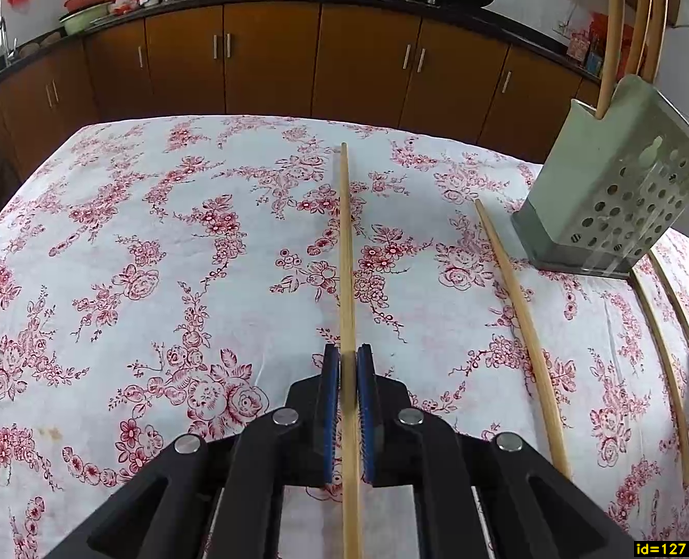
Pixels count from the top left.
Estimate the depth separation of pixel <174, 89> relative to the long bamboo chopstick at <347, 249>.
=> 87.9cm
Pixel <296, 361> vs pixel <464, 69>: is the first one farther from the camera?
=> No
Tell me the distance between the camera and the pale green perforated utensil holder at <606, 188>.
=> 12.8cm
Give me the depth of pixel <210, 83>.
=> 104.4cm
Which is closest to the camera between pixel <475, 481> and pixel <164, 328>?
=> Pixel <475, 481>
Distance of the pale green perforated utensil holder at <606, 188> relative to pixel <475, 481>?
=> 16.6cm
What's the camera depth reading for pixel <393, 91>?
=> 109.8cm
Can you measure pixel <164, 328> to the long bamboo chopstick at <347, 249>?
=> 9.8cm
